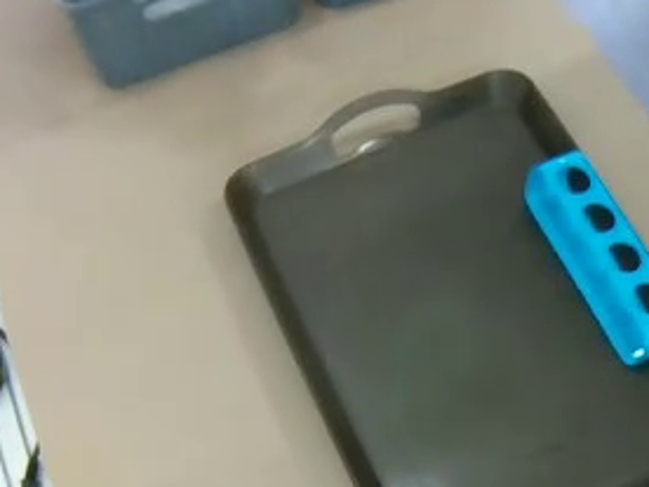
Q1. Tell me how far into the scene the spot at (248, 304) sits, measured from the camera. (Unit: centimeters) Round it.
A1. 69 centimeters or so.

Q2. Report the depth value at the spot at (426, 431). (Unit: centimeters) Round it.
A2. 61 centimeters.

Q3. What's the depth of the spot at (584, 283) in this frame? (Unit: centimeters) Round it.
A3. Approximately 64 centimeters.

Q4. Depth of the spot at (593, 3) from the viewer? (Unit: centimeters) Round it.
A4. Roughly 197 centimeters from the viewpoint.

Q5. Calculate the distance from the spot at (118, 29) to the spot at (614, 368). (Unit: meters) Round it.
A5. I get 0.51 meters.

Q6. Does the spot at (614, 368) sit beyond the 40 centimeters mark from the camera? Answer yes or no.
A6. Yes.

